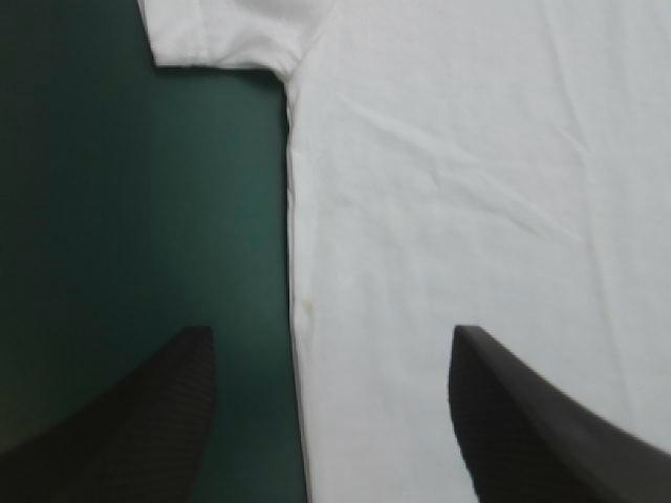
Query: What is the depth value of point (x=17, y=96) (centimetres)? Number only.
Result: 21.3
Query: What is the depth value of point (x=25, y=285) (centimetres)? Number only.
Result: 20.0
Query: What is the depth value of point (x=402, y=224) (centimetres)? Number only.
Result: 23.9
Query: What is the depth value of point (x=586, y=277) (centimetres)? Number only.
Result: 25.3
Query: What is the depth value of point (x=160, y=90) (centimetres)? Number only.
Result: 22.7
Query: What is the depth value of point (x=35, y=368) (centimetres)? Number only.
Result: 19.5
